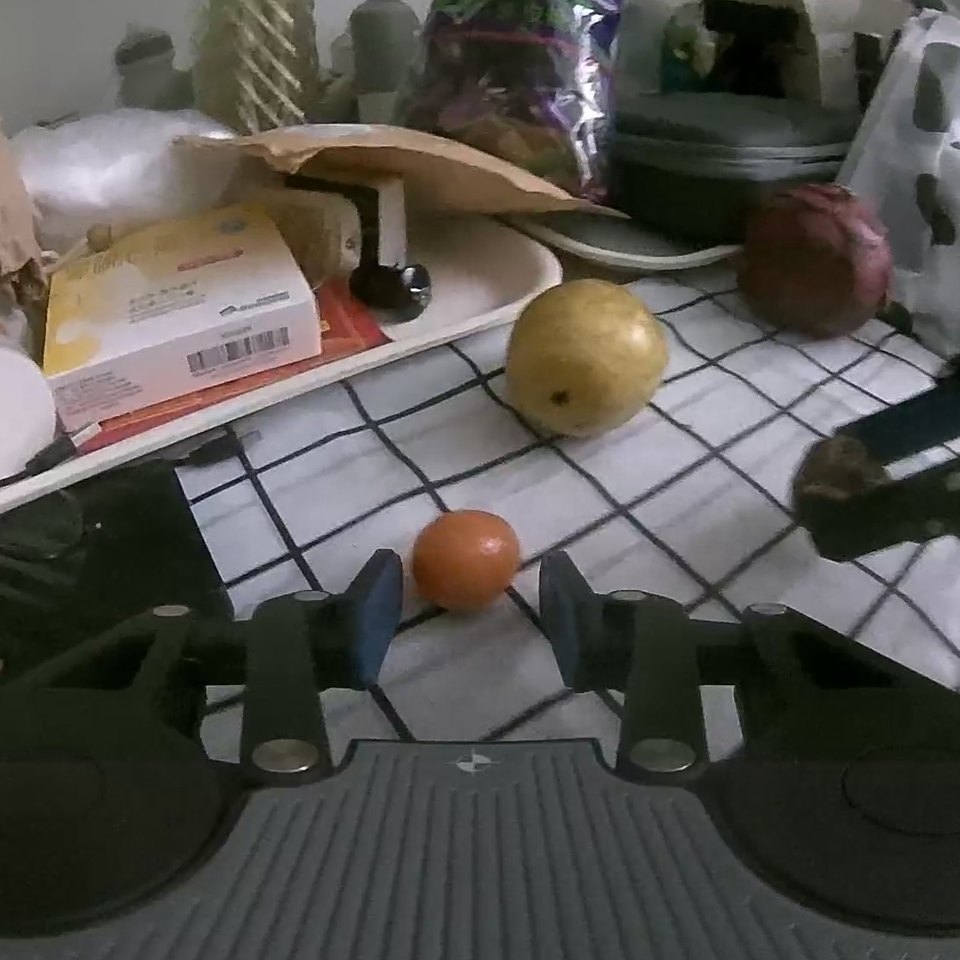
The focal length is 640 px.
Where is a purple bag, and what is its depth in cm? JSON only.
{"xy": [529, 21], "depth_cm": 29.1}
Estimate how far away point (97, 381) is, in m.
0.202
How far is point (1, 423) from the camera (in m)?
0.171
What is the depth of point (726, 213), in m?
0.302
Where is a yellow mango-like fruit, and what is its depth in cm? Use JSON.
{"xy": [585, 355], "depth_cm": 19.1}
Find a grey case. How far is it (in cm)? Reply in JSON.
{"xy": [726, 149], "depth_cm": 28.8}
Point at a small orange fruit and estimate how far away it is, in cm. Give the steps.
Pixel: (466, 559)
Opposite edges: (464, 509), (464, 613)
Apparent size = 613 − 509 = 104 px
Actual size ≈ 2.7 cm
Depth = focal length × actual size ÷ apparent size = 640 × 2.7 ÷ 104 = 16.6 cm
